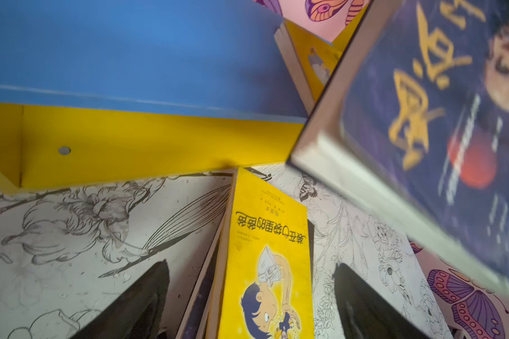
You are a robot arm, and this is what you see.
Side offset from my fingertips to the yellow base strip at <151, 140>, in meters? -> 0.133 m to the left.
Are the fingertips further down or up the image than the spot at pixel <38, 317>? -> Up.
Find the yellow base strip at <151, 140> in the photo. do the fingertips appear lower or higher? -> Lower.
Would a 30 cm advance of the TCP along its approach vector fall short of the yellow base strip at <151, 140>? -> No.
